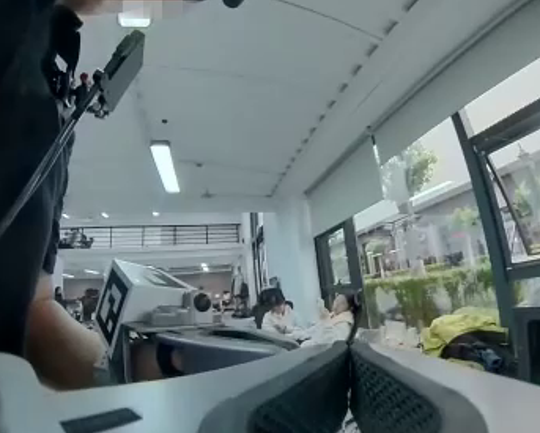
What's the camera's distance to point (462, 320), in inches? 45.0 inches
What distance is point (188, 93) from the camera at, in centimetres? 212.0 centimetres
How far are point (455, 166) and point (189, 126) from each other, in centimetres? 257.0 centimetres
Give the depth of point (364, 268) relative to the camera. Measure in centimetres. 238.8 centimetres
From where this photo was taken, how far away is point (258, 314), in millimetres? 2917 millimetres
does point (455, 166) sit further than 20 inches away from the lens yes
